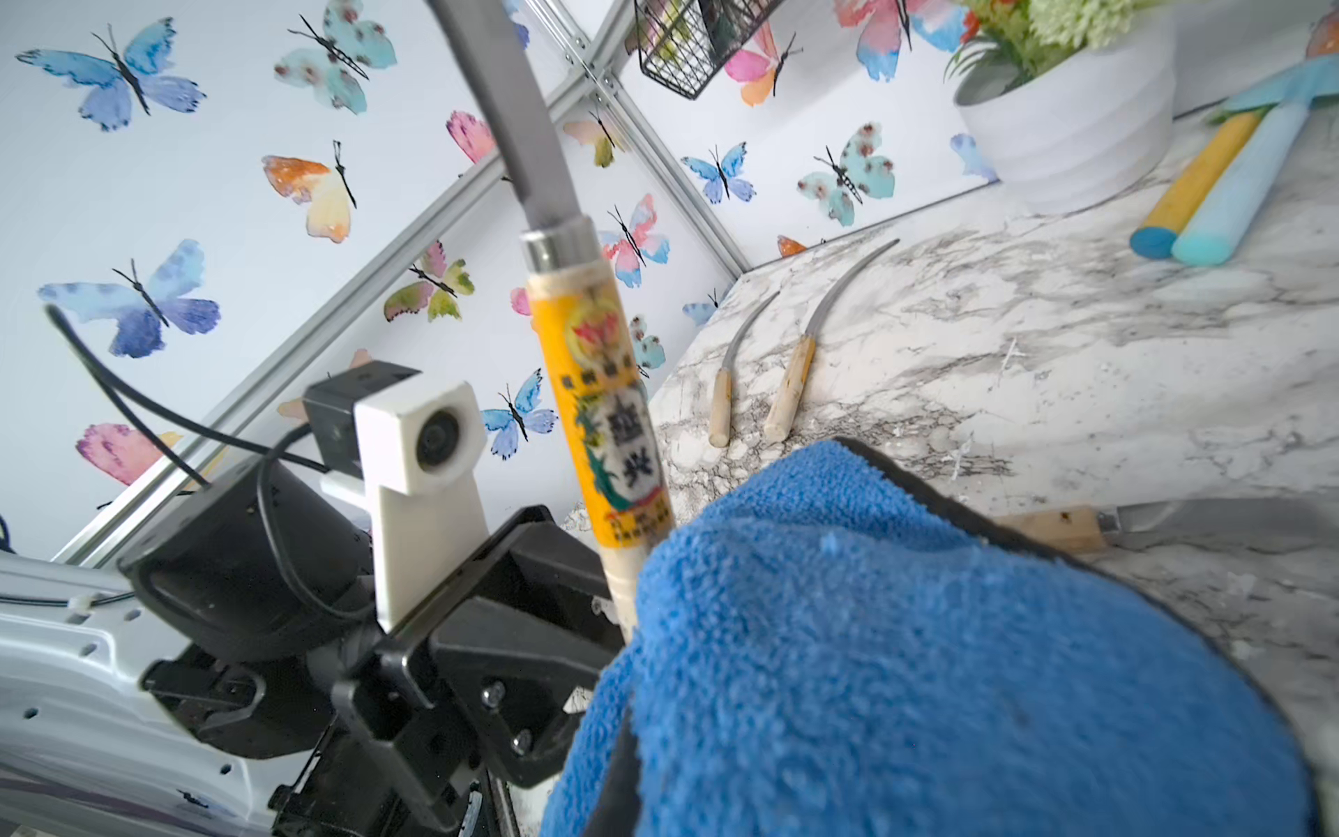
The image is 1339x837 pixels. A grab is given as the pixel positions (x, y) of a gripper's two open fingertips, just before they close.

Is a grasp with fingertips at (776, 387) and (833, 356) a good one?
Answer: Yes

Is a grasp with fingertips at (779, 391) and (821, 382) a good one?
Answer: Yes

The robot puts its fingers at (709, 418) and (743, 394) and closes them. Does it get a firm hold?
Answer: Yes

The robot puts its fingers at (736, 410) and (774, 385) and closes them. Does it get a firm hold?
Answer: No

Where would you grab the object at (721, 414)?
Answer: [[708, 405], [748, 382]]

